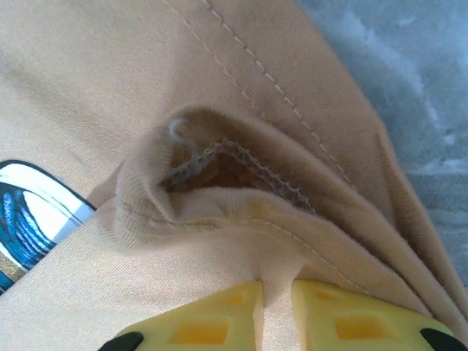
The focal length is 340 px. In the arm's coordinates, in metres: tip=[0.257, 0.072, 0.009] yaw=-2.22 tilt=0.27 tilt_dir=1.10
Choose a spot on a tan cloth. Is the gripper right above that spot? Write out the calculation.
Tan cloth: pixel (260, 173)
Spot straight below the gripper: (281, 295)
Gap right in the image ≈ -0.003 m
Gap up in the image ≈ 0.039 m
Image right, in the arm's axes = (cos(yaw), sin(yaw)) = (cos(-2.22), sin(-2.22)) = (-0.605, -0.797)
Image up, in the arm's axes = (-sin(yaw), cos(yaw)) = (0.797, -0.605)
Move = gap right × image right + gap up × image up = -0.003 × (-0.605, -0.797) + 0.039 × (0.797, -0.605) = (0.033, -0.021) m
Goal = tip + move = (0.257, 0.072) + (0.033, -0.021) = (0.290, 0.051) m
Length of the move = √(0.033² + (-0.021)²) = 0.039 m
Lined up (within 0.02 m)? 0.039 ≥ 0.02, so no
